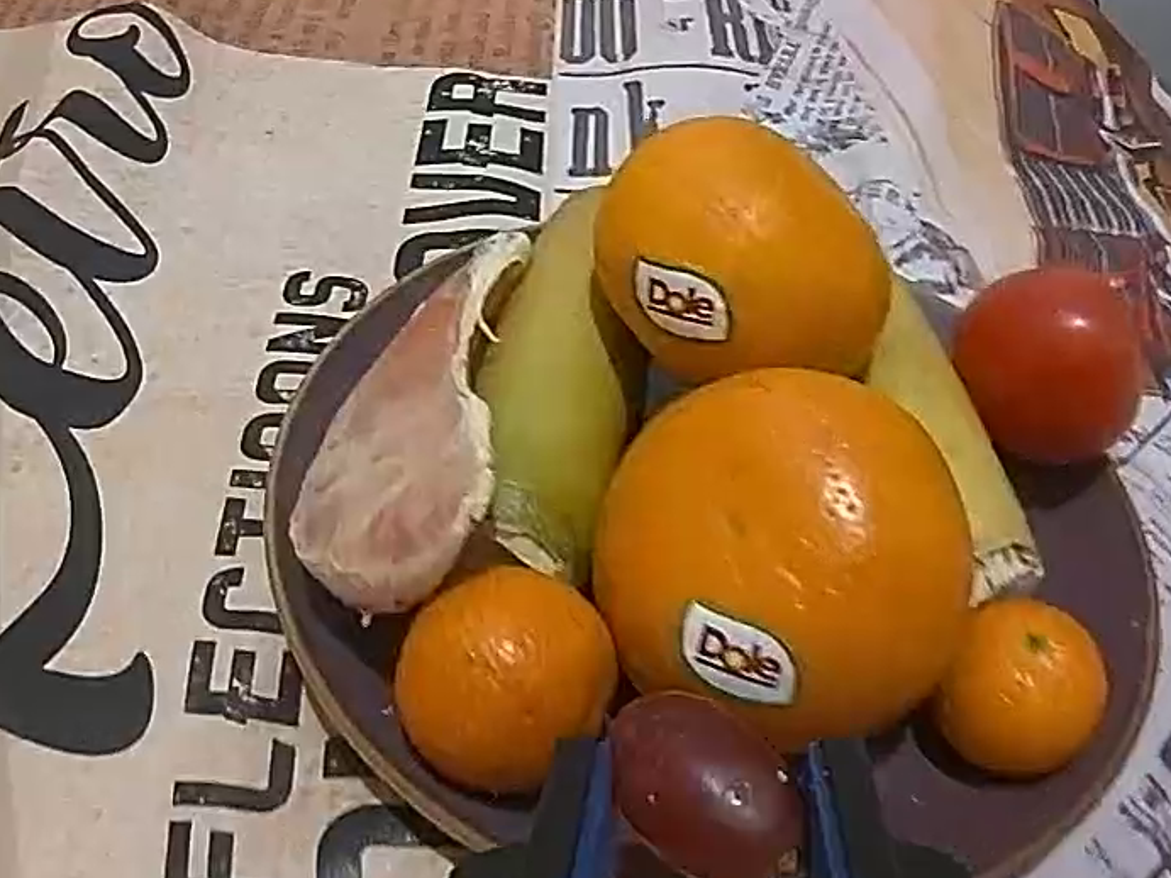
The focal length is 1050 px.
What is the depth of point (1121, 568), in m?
0.231
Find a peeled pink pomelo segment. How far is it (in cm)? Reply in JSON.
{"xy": [397, 483], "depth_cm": 16.3}
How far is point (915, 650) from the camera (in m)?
0.167
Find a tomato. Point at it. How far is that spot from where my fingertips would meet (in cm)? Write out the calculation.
Where the fingertips would meet: at (713, 772), depth ≈ 13.1 cm
Tomato: at (1048, 353), depth ≈ 22.5 cm
Ahead = object depth − fingertip depth = 22.5 − 13.1 = 9.4 cm
Right of the fingertips ≈ 7.5 cm
Down from the fingertips ≈ -6.8 cm
Distance = √(ahead² + right² + down²) = √(9.4² + 7.5² + (-6.8)²) = 13.8 cm
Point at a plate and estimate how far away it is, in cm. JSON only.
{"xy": [1000, 827], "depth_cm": 18.1}
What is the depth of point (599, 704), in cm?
16.6
